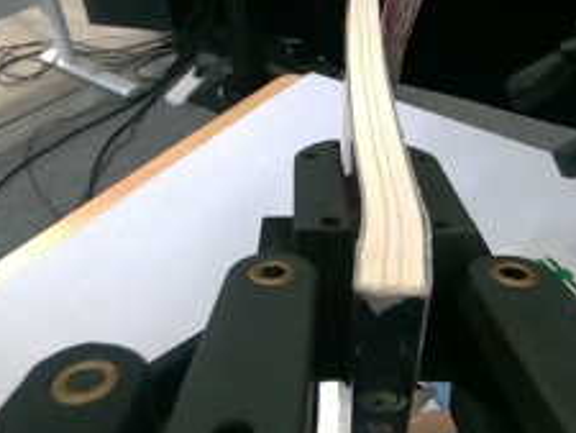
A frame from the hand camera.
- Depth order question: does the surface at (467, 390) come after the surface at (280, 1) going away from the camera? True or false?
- False
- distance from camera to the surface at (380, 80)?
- 0.099 m
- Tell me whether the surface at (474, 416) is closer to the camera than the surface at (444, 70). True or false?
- True
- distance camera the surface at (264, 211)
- 0.500 m
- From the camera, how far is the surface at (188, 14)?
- 1.912 m
